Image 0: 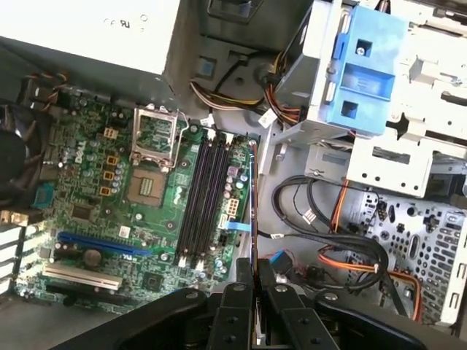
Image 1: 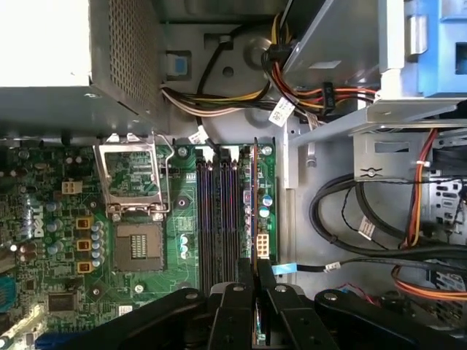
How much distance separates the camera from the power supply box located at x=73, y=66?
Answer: 10.2 cm
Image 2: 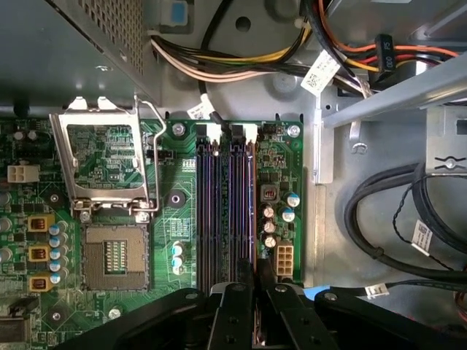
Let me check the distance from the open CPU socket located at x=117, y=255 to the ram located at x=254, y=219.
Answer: 8.9 cm
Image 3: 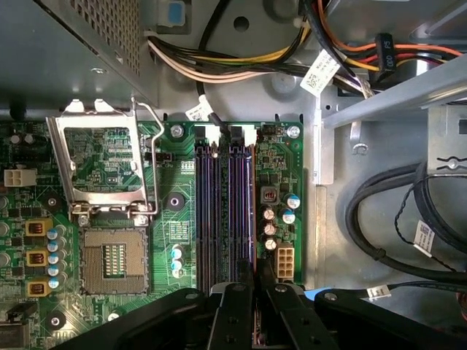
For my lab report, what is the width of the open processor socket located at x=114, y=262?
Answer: 4.1 cm
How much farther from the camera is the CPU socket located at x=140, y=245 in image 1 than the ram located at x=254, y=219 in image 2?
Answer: 7.6 cm
